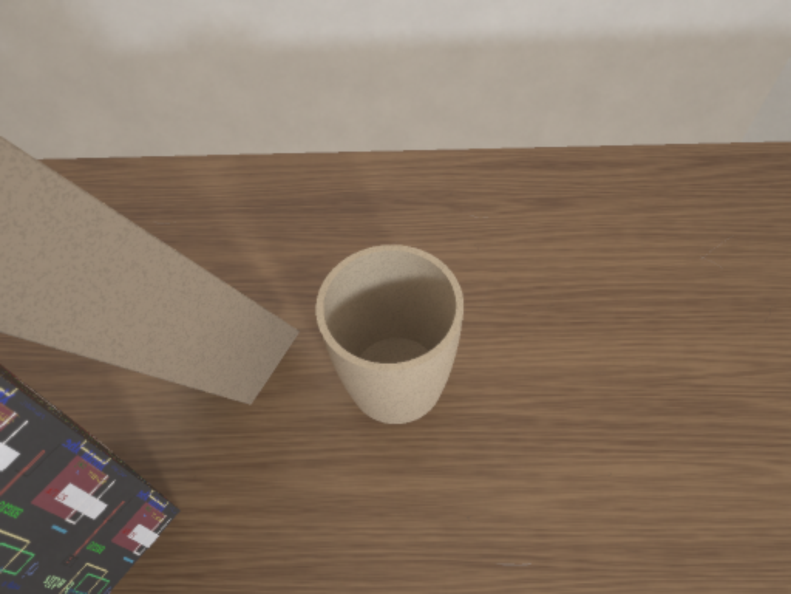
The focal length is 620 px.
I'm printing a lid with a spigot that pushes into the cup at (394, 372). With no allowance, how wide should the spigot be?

5.5 cm.

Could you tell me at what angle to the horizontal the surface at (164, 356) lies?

90 deg.

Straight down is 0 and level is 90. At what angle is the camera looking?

33 deg.

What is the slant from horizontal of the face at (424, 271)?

89 deg.

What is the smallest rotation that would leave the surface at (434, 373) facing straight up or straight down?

87 deg.

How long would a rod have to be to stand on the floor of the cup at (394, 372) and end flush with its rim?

6.8 cm.

